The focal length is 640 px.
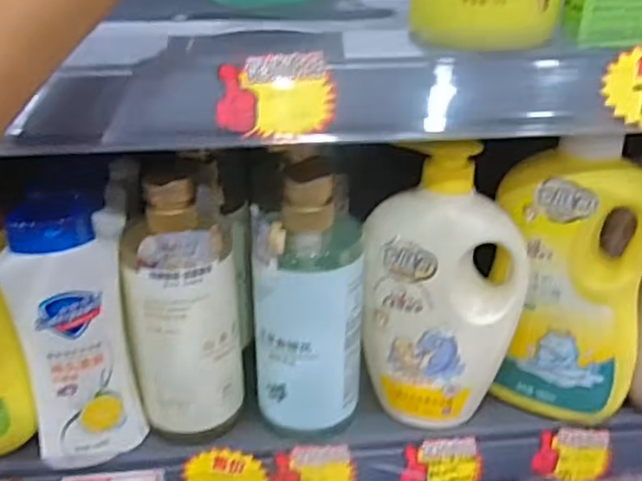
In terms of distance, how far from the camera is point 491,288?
0.49 metres

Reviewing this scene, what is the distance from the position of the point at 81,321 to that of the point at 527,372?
34.5cm

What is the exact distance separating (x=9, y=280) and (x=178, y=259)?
108 millimetres

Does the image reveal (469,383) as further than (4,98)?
Yes

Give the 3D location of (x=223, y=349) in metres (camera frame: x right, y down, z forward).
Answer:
(-0.073, 0.081, 0.473)

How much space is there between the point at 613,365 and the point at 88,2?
1.444ft

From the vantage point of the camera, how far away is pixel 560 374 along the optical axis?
0.51m

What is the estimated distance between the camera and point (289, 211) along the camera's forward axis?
45.1 cm

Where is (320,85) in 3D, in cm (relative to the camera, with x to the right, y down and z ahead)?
(0.0, -8.5, 34.9)

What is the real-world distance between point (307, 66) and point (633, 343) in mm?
341

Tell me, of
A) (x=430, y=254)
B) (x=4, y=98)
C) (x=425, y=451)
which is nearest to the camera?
(x=4, y=98)

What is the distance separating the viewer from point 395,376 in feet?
1.66

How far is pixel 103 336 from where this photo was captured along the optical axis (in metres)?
0.45

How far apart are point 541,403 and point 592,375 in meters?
0.05

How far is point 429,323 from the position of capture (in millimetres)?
472

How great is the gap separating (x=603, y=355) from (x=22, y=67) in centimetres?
44.1

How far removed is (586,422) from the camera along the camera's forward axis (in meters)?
0.52

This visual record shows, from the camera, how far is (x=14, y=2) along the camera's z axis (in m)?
0.24

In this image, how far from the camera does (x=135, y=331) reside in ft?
1.51

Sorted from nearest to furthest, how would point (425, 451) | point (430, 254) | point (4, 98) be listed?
point (4, 98) → point (430, 254) → point (425, 451)

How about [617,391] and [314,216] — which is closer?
[314,216]

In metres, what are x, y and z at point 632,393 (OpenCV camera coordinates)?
(0.253, 0.124, 0.527)
